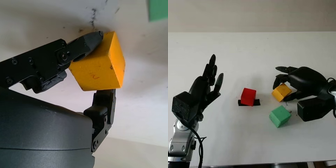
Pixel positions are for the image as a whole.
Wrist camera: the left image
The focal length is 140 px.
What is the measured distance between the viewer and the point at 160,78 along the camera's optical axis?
0.22 m

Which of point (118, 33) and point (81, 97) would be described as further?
point (81, 97)

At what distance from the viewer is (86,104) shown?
1.186 ft

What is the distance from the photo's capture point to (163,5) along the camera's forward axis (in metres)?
0.09

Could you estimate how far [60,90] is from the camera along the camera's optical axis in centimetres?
31.5

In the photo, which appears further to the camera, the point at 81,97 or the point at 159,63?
the point at 81,97

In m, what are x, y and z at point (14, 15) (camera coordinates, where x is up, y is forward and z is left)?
(0.078, 0.154, 0.079)

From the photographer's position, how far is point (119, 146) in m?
0.81

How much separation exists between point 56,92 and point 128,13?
0.773 feet

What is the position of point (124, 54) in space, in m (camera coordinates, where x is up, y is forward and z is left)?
(0.040, 0.186, -0.054)

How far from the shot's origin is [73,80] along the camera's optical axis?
0.872ft

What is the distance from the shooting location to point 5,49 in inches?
8.21

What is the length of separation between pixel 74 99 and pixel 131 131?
299 millimetres

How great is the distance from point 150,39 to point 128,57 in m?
0.04

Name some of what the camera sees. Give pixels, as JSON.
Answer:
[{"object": "yellow block", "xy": [97, 67]}]

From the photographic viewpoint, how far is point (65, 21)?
15.3 cm

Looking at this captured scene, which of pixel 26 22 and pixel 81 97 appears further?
pixel 81 97

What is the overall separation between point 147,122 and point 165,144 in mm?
317
